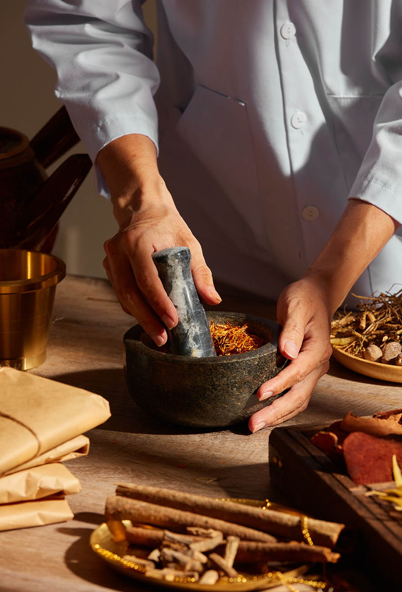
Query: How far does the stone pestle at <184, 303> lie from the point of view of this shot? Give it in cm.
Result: 88.7 centimetres
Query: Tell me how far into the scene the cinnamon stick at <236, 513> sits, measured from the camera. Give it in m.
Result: 0.698 metres
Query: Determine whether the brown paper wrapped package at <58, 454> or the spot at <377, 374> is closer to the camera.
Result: The brown paper wrapped package at <58, 454>
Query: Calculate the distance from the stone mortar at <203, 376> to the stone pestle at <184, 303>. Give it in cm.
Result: 8.0 centimetres
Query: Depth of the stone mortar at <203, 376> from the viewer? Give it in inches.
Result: 33.0 inches
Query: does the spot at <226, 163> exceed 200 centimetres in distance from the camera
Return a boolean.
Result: False
